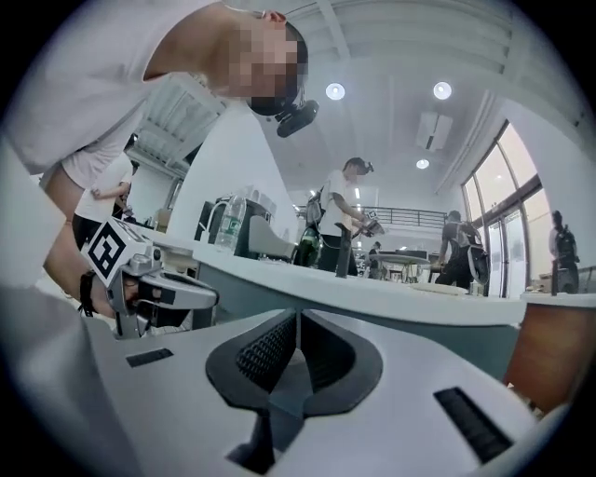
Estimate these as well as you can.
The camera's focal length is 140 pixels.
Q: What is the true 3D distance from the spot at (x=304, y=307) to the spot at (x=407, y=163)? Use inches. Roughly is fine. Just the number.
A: 274
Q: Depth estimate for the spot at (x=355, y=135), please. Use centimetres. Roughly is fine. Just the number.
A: 428
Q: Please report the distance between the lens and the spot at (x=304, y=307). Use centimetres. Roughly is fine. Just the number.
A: 18
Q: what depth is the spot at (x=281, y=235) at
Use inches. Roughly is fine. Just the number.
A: 159
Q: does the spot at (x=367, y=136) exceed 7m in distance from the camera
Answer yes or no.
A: no
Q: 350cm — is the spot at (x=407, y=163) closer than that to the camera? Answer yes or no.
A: no
